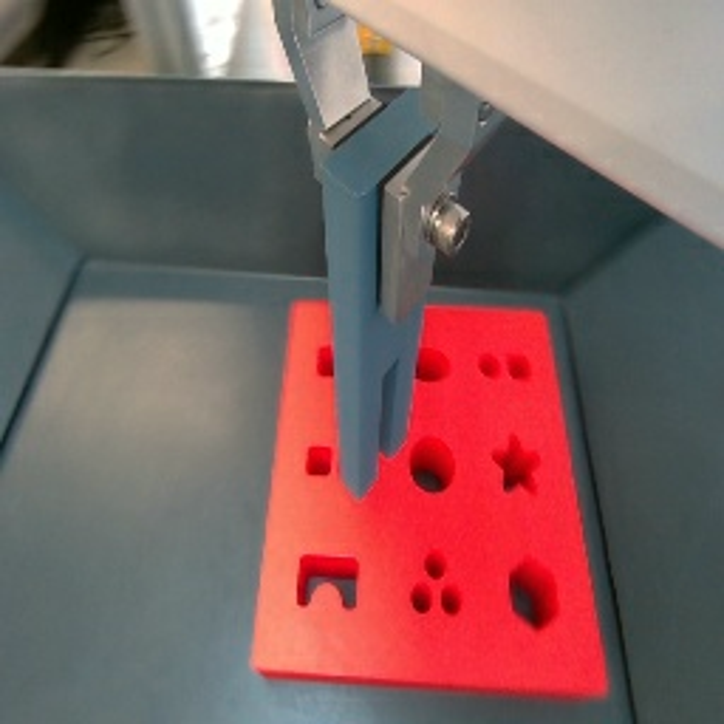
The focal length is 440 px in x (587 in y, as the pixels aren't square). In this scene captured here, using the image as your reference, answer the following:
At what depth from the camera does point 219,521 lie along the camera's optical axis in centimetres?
37.4

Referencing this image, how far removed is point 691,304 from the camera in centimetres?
35.9

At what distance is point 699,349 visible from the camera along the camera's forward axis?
1.131ft

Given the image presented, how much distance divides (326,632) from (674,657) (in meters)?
0.239

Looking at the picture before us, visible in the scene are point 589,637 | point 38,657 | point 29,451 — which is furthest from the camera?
point 29,451

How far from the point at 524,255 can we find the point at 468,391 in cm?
15.0

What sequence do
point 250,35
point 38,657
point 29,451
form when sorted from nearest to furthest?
point 38,657, point 29,451, point 250,35

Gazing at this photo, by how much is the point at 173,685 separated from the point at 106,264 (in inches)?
13.55

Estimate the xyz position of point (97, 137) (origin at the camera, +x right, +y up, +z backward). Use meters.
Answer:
(-0.235, 0.155, -0.401)

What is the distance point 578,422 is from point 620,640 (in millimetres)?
139

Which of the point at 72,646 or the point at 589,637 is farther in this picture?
the point at 72,646

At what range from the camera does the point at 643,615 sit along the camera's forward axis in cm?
32.2

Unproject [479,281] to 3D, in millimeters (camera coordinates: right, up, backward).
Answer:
(134, 64, -470)

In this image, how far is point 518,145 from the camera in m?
0.382

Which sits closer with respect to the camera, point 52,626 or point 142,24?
point 52,626

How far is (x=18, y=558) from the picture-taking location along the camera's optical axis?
14.25 inches

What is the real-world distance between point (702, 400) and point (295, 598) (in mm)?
323

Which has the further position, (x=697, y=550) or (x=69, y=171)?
(x=69, y=171)

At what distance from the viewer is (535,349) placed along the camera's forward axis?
0.384 metres

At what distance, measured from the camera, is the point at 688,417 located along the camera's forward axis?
337 millimetres

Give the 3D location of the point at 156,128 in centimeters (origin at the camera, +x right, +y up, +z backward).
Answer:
(-17.8, 15.8, -39.7)

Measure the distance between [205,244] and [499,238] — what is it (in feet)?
1.003

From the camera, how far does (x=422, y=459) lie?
0.370 m
